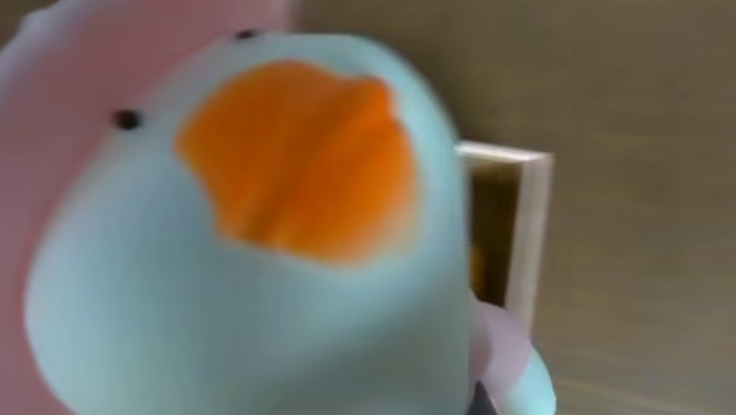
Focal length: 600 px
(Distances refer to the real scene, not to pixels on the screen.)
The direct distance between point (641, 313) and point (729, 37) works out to 0.178m.
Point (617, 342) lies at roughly 0.339m from the camera.
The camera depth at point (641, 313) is 0.339m.
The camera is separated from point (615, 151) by 0.352m.
